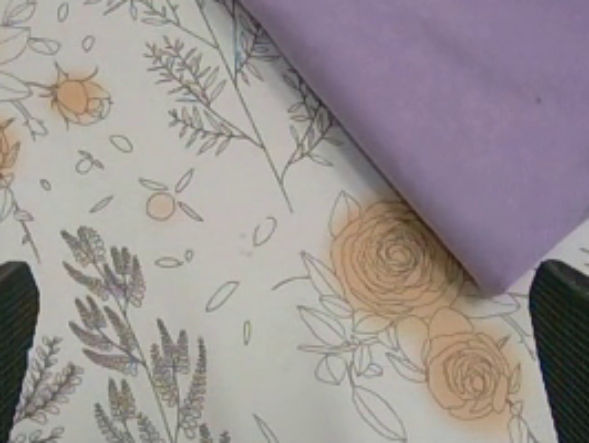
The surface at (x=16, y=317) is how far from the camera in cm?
13.9 centimeters
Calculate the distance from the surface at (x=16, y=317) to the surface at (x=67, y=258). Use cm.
12.9 centimeters
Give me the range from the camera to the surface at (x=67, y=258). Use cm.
26.6 centimeters
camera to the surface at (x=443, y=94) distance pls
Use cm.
28.4 centimeters
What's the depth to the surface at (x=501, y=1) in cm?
29.9 centimeters
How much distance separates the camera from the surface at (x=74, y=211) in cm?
27.2 centimeters
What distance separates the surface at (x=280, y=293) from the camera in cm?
26.9 centimeters
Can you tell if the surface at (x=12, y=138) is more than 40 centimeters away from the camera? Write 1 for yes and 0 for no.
0
